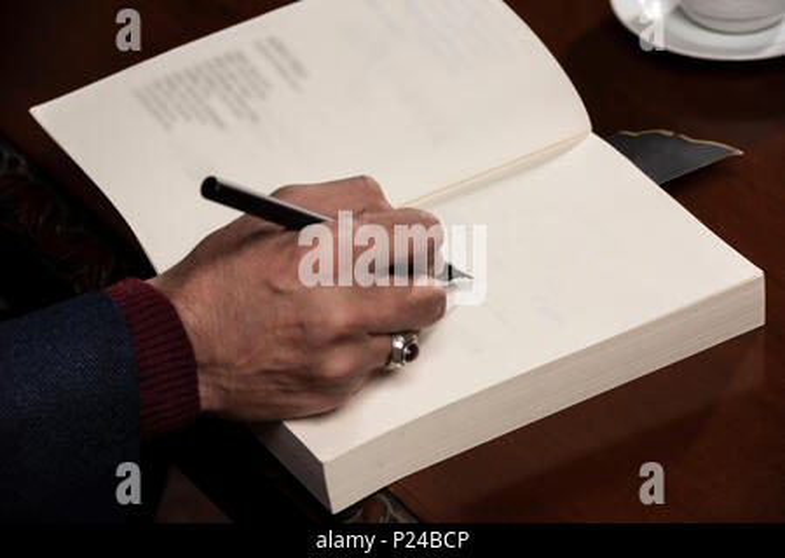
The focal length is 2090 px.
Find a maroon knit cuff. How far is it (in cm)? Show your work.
Position in the image: (159, 358)
Endpoints: (138, 279), (178, 429)
Size in pixels = √((178 − 138)² + (429 − 279)²) = 155 px
Actual size ≈ 7.1 cm
Distance from the camera = focal length × actual size ÷ size in pixels = 2090 × 7.1 ÷ 155 = 95.7 cm
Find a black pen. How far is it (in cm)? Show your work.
Position in the image: (283, 215)
Endpoints: (203, 183), (471, 278)
Size in pixels = √((471 − 203)² + (278 − 183)²) = 284 px
Actual size ≈ 12.8 cm
Distance from the camera = focal length × actual size ÷ size in pixels = 2090 × 12.8 ÷ 284 = 94.2 cm
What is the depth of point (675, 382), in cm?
96.4
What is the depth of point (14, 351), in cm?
95.4
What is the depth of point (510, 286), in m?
0.981
